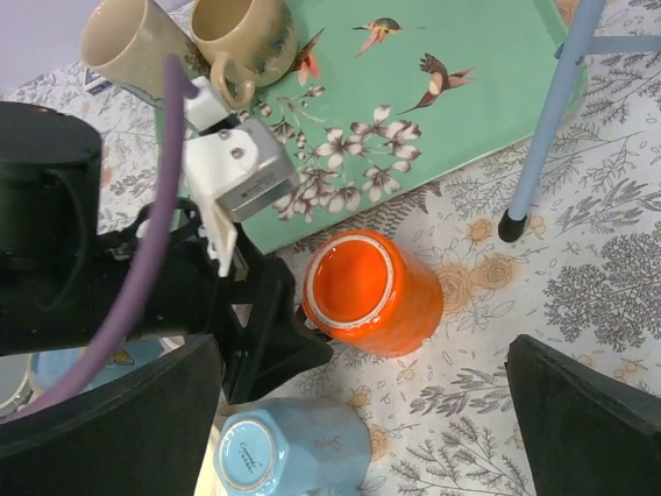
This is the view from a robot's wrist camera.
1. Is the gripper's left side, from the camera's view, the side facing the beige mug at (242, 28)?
Yes.
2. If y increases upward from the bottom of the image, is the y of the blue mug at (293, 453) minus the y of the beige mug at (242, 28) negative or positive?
Negative.
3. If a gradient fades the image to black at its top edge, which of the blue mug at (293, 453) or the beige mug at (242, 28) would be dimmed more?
The beige mug.
